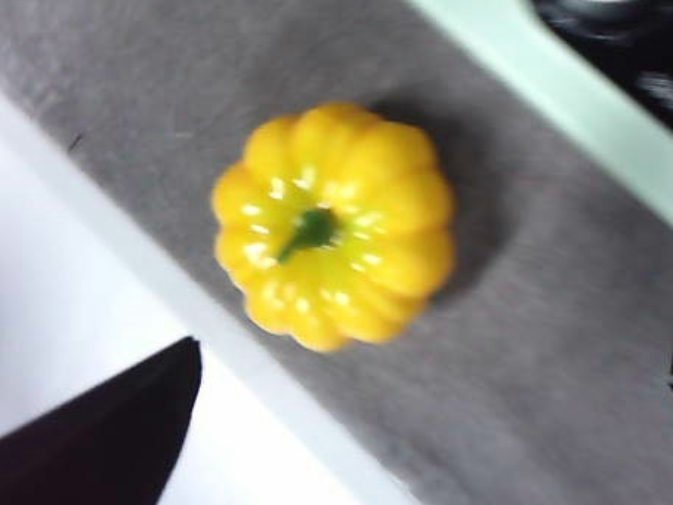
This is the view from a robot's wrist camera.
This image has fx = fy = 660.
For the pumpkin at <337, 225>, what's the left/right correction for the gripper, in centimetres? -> It comes to 3.2 cm to the left.
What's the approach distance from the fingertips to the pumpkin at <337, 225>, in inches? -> Roughly 3.4 in.
